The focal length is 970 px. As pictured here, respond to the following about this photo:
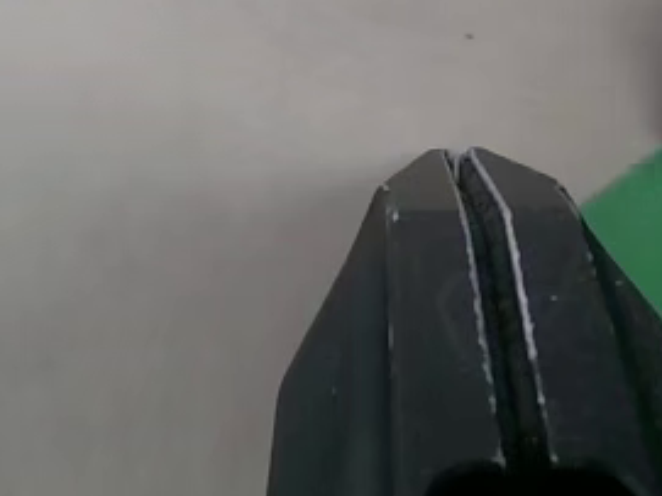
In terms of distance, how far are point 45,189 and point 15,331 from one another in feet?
0.050

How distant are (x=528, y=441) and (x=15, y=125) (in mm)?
71

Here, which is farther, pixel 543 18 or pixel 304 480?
pixel 543 18

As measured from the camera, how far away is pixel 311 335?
0.073m

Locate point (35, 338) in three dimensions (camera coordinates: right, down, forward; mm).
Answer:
(-29, 9, 98)

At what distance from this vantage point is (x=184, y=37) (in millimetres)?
110

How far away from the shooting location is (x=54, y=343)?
9.8 centimetres

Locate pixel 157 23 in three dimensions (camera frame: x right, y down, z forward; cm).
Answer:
(-2.0, -2.6, 11.1)

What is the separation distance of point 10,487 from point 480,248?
5.1cm

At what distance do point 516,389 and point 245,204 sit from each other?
0.154 feet

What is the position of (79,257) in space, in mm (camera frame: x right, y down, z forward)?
(-26, 1, 101)

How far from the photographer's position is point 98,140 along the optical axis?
10.6 centimetres

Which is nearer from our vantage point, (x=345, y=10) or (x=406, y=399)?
(x=406, y=399)

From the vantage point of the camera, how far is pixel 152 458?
0.306 ft

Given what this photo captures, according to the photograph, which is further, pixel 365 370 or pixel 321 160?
pixel 321 160

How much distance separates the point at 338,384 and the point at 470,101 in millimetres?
49

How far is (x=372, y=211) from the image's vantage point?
83 mm

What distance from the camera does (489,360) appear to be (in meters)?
0.064

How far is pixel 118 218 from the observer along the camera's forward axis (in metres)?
0.102

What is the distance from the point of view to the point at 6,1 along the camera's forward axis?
113 mm
